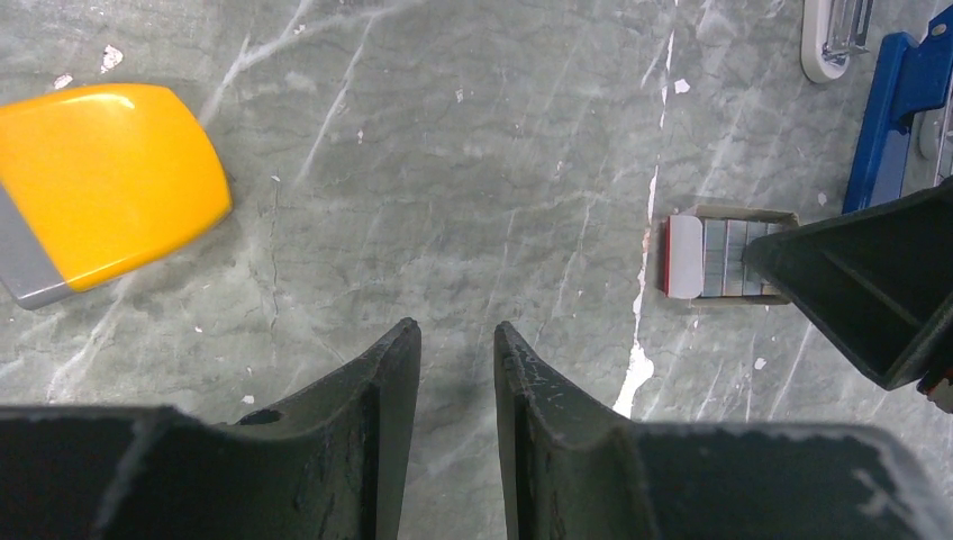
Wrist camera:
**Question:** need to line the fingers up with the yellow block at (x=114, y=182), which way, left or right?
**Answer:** left

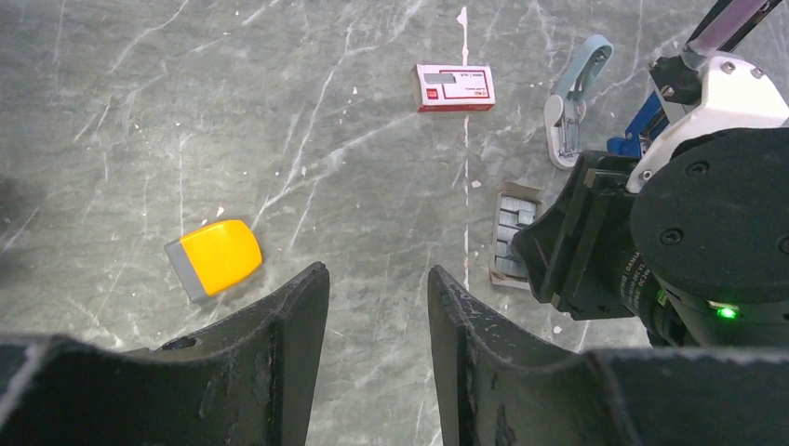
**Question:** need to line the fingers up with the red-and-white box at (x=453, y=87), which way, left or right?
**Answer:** right

